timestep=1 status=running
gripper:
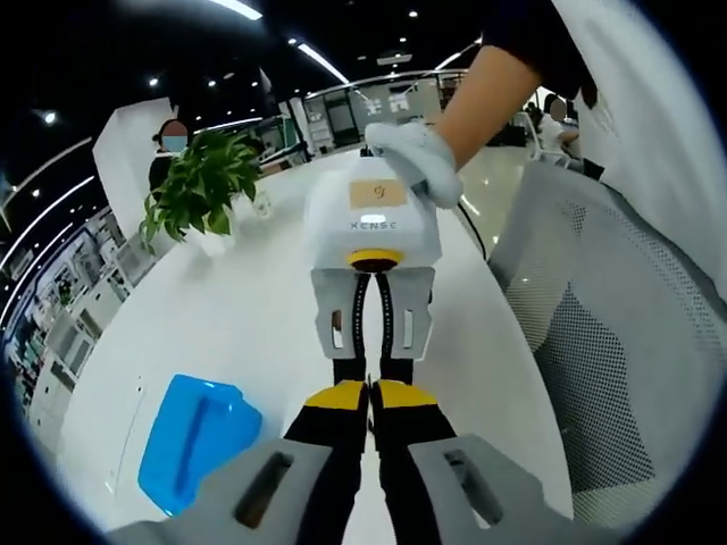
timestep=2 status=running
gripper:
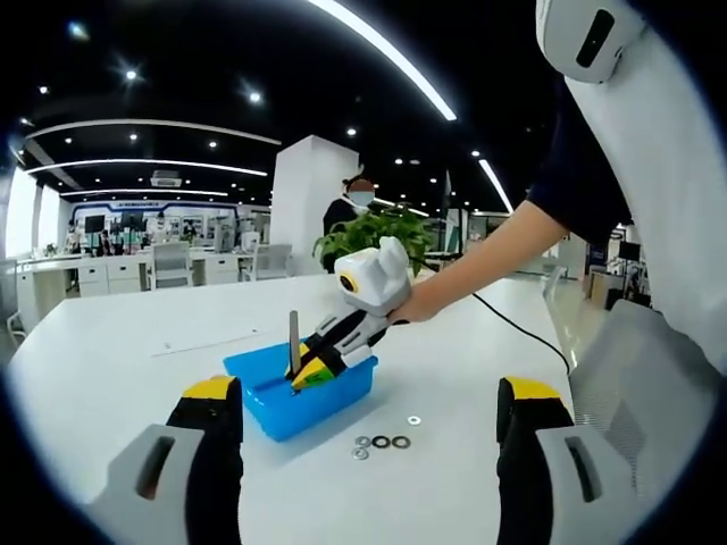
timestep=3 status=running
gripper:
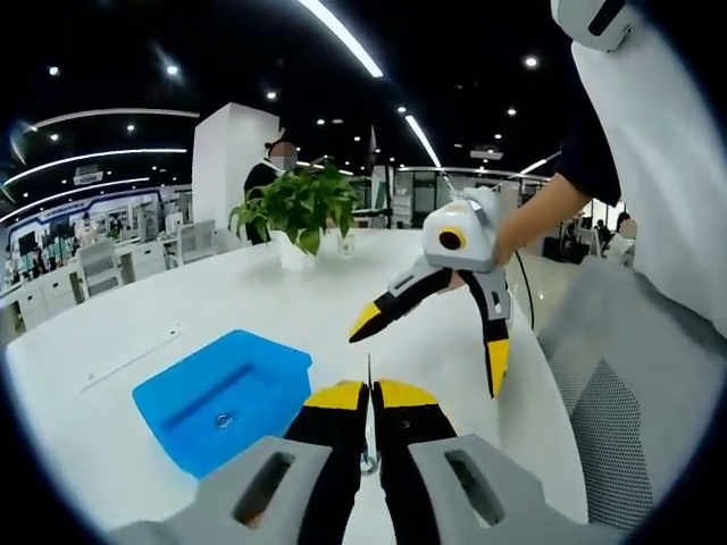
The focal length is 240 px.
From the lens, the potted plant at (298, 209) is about 0.62 meters away.
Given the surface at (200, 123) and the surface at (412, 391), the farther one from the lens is the surface at (200, 123).
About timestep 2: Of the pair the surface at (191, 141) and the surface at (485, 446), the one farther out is the surface at (191, 141).
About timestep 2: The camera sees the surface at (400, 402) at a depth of 0.28 meters.
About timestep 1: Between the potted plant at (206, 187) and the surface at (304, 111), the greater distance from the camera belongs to the surface at (304, 111).
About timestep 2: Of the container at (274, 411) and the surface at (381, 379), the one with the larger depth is the surface at (381, 379).
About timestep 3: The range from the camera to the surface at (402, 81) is 2.60 meters.
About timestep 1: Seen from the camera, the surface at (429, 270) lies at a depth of 0.16 meters.
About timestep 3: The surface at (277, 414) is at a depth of 0.18 meters.
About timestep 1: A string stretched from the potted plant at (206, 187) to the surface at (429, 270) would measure 0.53 meters.
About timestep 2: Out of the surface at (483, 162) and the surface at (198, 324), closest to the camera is the surface at (198, 324).
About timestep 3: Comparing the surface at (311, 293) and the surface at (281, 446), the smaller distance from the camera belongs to the surface at (281, 446).
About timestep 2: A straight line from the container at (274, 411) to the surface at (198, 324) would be 0.42 meters long.
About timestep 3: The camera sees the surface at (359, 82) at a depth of 2.63 meters.
